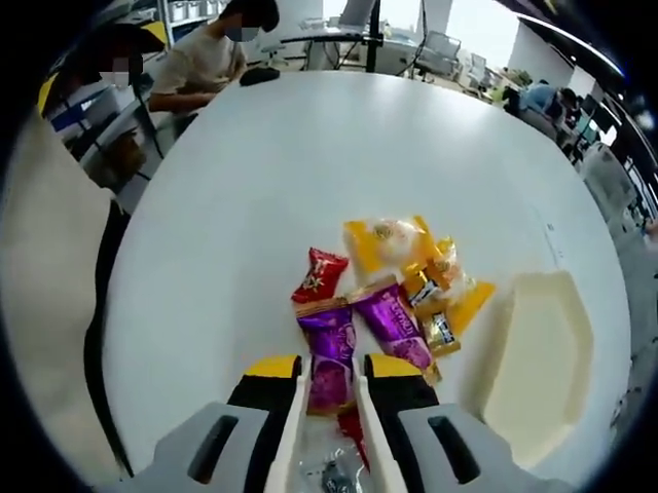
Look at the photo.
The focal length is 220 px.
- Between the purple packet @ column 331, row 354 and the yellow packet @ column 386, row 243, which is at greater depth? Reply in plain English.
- Of the purple packet @ column 331, row 354 and the yellow packet @ column 386, row 243, the camera is farther from the yellow packet.
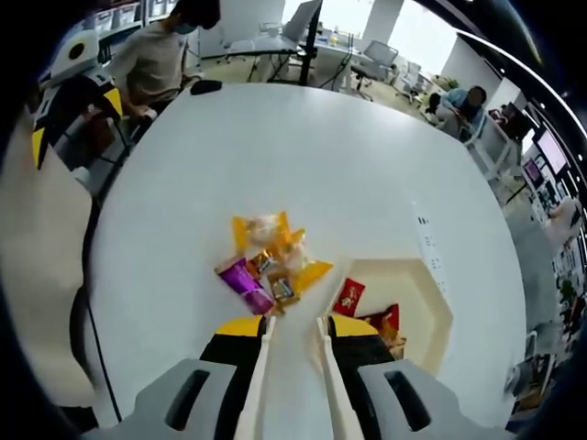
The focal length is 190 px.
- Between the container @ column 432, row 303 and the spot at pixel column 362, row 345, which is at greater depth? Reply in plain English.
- Of the container @ column 432, row 303 and the spot at pixel column 362, row 345, the camera is farther from the container @ column 432, row 303.
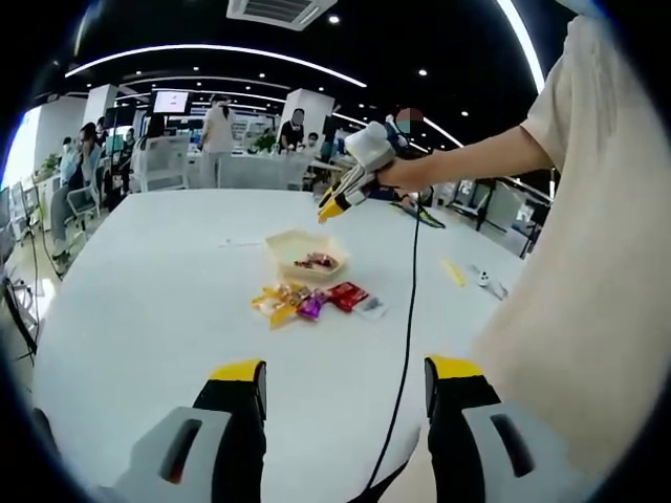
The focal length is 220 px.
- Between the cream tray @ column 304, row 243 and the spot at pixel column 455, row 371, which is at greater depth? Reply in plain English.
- Of the cream tray @ column 304, row 243 and the spot at pixel column 455, row 371, the camera is farther from the cream tray @ column 304, row 243.
